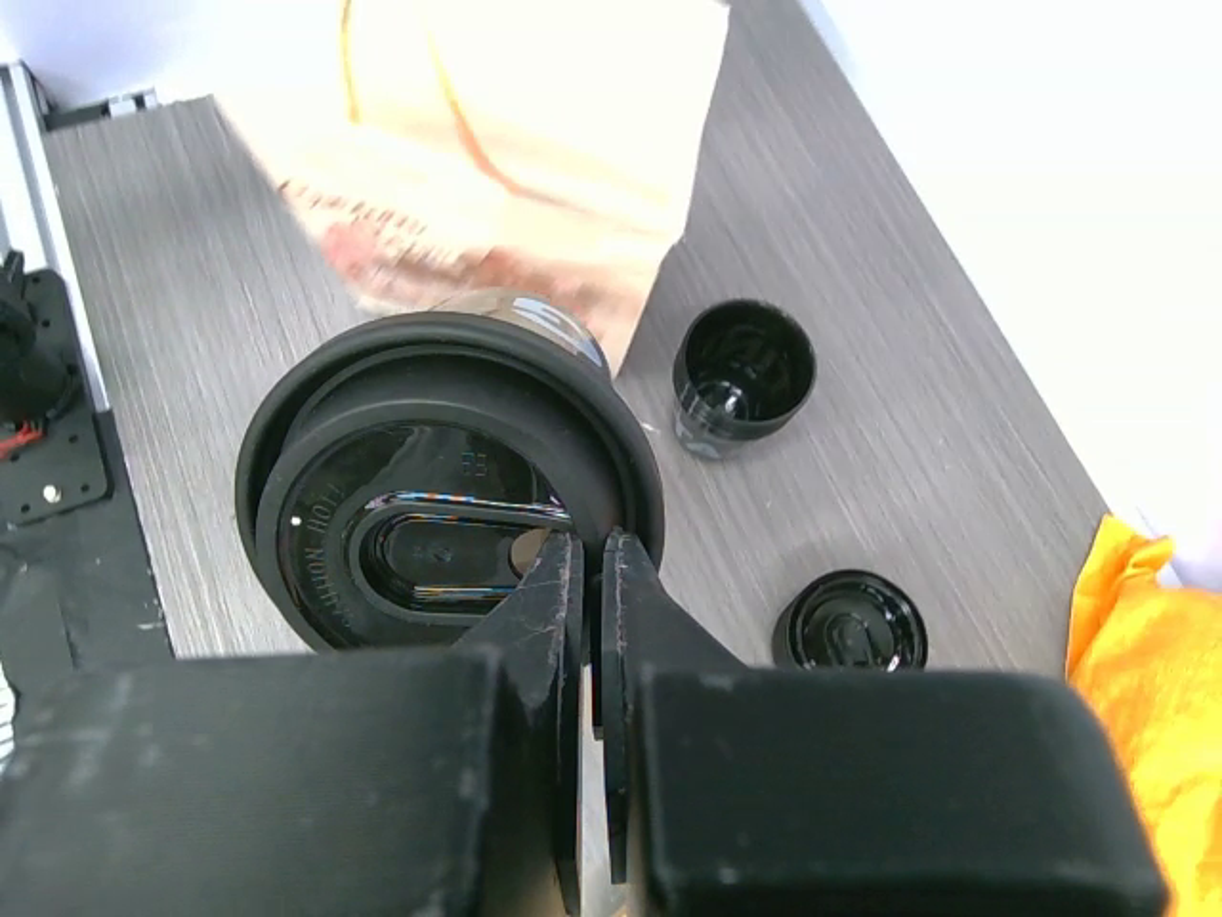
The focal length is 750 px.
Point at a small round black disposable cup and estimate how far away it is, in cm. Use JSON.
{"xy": [745, 362], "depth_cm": 54.8}
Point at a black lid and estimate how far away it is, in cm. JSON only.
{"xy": [850, 619], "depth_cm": 50.2}
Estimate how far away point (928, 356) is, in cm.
63.7
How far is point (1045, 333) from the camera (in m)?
0.657
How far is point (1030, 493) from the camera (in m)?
0.607
